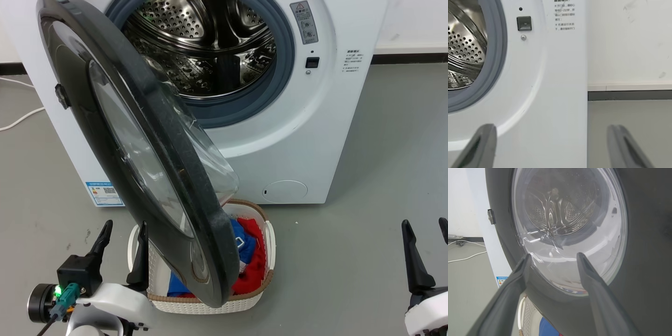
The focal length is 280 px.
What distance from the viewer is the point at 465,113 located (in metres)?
0.54

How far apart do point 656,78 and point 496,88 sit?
2.563 ft

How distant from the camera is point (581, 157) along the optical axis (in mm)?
552

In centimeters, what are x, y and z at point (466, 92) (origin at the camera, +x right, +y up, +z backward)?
(-17.4, -1.5, -51.7)

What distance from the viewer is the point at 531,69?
1.597 feet

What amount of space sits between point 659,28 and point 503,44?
0.73 m

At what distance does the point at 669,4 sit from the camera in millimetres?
1003

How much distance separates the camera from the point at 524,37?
462 mm

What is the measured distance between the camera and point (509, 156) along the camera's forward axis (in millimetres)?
561

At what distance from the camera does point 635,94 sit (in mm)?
1155

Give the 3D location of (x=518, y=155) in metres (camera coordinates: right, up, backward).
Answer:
(-0.085, -0.146, -0.560)

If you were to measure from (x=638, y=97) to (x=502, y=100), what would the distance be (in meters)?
0.77

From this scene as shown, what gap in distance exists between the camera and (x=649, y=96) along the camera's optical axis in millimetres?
1153

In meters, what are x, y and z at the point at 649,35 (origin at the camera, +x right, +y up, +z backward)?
(0.317, 0.172, -1.050)

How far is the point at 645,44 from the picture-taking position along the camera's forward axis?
106.6 centimetres

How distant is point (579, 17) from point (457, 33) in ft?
1.82
